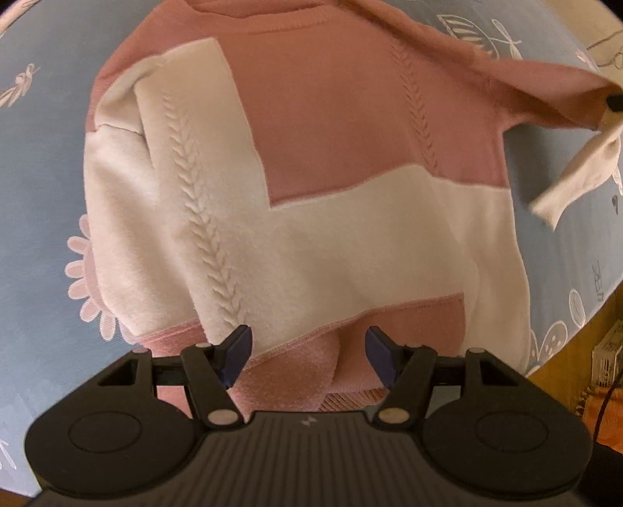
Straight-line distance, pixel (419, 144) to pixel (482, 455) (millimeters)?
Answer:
273 mm
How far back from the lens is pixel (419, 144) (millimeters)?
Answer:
257 mm
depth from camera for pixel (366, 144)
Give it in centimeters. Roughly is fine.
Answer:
25 cm
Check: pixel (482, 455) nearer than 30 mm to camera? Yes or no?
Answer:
no
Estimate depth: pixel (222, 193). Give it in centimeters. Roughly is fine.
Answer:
21 cm
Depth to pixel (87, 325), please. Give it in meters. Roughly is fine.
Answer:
0.23 m
